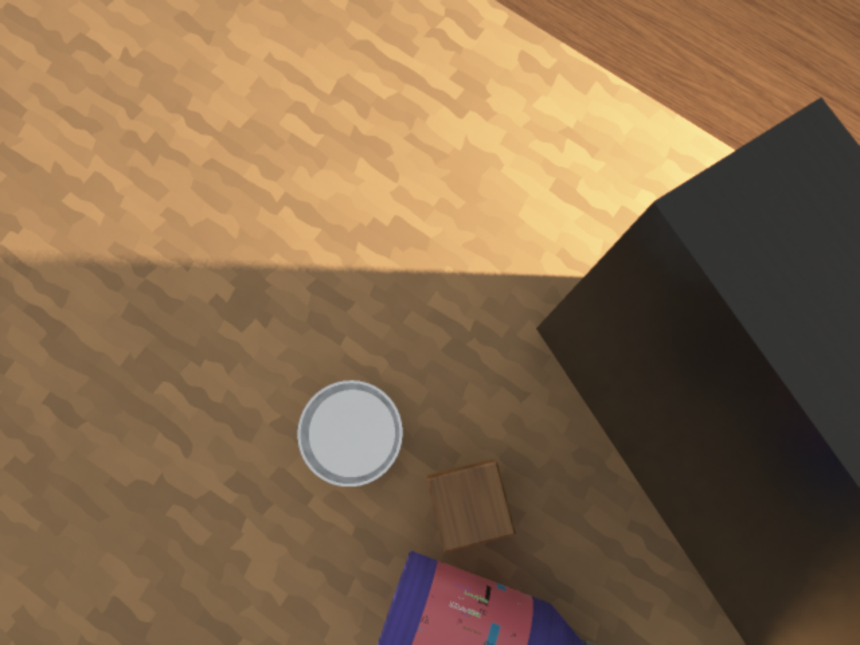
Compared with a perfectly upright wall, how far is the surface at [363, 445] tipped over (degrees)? 90
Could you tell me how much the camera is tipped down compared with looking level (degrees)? 80
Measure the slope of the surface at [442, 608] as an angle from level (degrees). 23
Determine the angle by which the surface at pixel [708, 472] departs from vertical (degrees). 0
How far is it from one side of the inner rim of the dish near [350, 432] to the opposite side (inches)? 2
